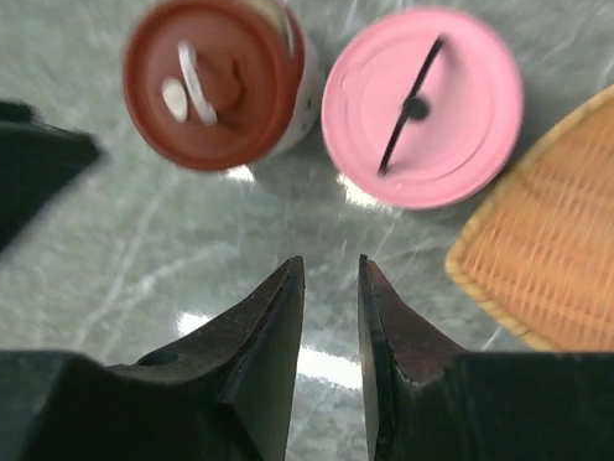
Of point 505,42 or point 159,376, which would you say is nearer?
point 159,376

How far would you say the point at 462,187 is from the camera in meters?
0.279

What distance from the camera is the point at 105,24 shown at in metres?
0.459

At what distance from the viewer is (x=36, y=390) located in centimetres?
3.5

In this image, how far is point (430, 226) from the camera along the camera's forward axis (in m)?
0.359

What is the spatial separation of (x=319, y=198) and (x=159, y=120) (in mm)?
132

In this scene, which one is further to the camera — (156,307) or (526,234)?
(156,307)

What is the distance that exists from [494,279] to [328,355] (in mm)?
141

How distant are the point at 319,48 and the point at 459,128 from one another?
0.161m

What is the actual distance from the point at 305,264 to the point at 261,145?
116mm

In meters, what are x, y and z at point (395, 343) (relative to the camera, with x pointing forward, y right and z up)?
(0.084, 0.015, -0.019)

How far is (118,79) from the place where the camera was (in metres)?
0.452

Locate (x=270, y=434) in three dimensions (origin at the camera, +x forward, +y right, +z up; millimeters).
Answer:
(104, -7, -43)

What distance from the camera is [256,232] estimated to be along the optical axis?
0.404 meters

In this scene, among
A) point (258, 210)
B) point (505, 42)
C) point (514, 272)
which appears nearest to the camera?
point (514, 272)

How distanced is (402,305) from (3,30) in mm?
554

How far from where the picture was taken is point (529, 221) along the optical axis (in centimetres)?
32.0

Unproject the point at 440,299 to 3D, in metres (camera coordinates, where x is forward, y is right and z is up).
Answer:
(0.356, 0.099, -0.051)

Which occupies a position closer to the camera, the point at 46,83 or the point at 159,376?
the point at 159,376

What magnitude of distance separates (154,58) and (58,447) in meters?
0.319

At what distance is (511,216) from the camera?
318 millimetres

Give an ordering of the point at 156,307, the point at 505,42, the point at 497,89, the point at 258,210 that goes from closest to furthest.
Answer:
1. the point at 497,89
2. the point at 505,42
3. the point at 258,210
4. the point at 156,307

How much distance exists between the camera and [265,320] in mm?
99
